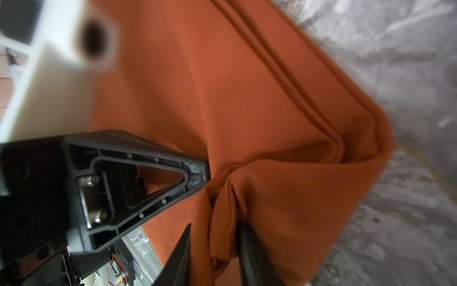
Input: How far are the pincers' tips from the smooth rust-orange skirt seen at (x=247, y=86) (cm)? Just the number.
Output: 7.8
